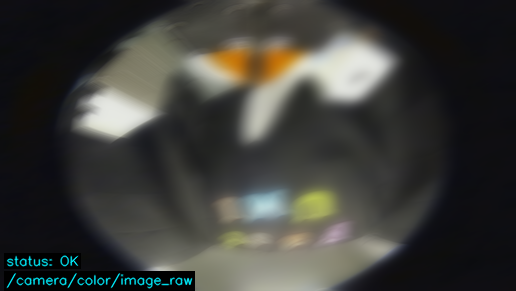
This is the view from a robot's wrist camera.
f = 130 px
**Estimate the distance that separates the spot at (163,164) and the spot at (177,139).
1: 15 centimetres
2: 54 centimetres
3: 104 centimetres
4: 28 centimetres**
4: 28 centimetres

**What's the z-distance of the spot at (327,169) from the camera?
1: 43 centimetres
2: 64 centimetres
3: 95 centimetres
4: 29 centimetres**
3: 95 centimetres

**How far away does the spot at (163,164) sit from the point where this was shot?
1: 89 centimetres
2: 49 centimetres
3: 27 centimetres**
1: 89 centimetres

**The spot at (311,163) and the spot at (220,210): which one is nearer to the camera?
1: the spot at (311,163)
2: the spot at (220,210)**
1: the spot at (311,163)

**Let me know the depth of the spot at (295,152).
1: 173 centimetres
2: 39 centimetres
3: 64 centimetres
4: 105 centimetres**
4: 105 centimetres

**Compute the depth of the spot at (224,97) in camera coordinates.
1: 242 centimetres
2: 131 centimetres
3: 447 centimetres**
2: 131 centimetres

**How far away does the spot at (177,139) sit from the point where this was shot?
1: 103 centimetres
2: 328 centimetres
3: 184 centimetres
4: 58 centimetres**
1: 103 centimetres

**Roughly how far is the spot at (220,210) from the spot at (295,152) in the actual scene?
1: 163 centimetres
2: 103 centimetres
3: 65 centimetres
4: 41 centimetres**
2: 103 centimetres

